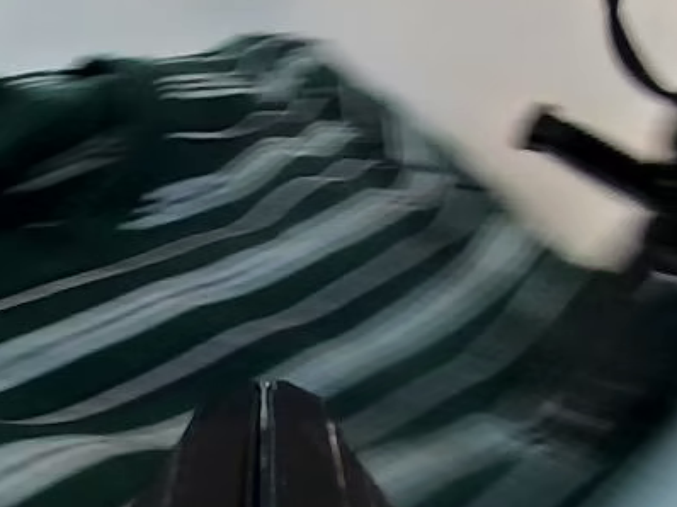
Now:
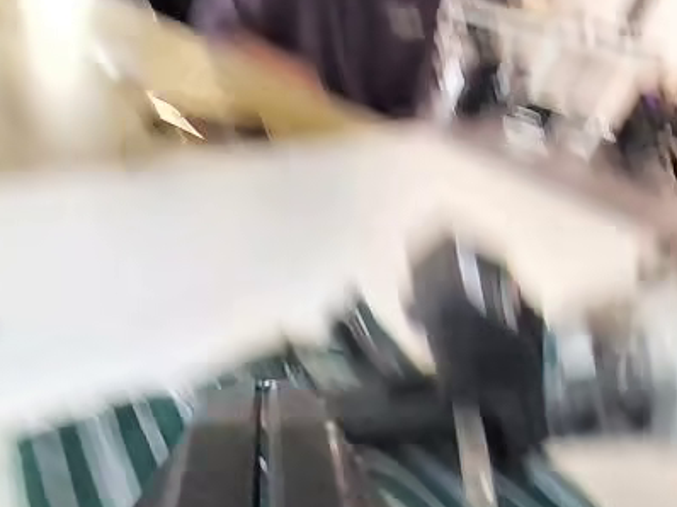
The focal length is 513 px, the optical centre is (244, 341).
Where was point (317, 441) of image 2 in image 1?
on the gripper
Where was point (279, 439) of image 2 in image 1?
on the gripper
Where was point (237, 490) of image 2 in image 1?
on the gripper
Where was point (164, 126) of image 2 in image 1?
out of view
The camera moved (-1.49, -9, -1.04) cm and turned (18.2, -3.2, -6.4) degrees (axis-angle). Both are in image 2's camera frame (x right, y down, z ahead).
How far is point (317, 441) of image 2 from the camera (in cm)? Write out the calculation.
Same point in image 1: it moves with the camera, so can't triangulate
Depth by eye ≈ 7.3 cm
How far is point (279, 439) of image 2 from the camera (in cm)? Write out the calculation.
Same point in image 1: it moves with the camera, so can't triangulate
Depth by eye ≈ 7.4 cm
